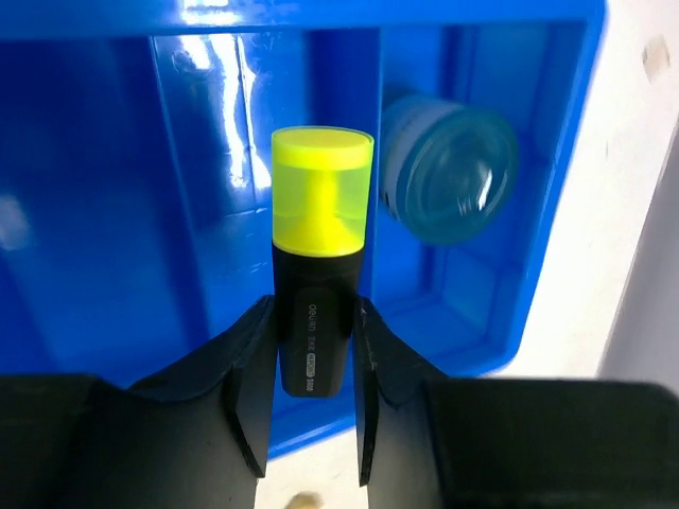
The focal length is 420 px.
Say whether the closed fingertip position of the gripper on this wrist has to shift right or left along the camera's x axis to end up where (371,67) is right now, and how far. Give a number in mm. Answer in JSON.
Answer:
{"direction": "right", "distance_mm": 21}

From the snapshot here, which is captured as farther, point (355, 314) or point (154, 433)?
point (355, 314)

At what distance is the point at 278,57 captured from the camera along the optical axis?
196mm

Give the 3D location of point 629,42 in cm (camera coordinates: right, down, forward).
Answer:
(20.7, -14.9, 28.6)

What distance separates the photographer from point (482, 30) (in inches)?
8.12

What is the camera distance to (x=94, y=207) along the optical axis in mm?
195

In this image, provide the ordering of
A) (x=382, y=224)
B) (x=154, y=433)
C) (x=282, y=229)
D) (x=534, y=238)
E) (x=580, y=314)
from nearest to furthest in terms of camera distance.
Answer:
(x=154, y=433), (x=282, y=229), (x=534, y=238), (x=382, y=224), (x=580, y=314)

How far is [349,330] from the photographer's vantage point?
0.143 metres

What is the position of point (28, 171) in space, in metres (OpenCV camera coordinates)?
(-0.131, -0.038, 0.178)

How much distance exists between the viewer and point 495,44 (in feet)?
0.656

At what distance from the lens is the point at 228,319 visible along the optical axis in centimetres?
25.5

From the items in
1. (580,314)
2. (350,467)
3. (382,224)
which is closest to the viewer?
(382,224)

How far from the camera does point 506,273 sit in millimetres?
230

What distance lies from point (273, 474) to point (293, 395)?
24.3 cm

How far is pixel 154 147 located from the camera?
0.634 ft

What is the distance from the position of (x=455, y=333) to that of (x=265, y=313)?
184mm

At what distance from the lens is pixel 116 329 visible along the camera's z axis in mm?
229

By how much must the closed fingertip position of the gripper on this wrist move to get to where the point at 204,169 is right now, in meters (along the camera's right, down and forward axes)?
(-0.058, -0.061, 0.058)

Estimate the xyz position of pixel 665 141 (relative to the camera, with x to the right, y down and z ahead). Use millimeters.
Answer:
(287, -100, 353)

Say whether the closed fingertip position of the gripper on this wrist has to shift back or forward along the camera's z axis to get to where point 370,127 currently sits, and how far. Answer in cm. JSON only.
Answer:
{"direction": "forward", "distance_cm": 2.6}

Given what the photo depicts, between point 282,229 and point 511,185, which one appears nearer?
point 282,229

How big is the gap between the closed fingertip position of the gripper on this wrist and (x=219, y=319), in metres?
0.122

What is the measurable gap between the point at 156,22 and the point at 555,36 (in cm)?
15.6

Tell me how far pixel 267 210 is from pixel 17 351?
0.458 ft

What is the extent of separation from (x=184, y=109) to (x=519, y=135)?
0.159m

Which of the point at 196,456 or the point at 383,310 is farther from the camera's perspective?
the point at 383,310

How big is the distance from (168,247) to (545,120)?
7.62 inches
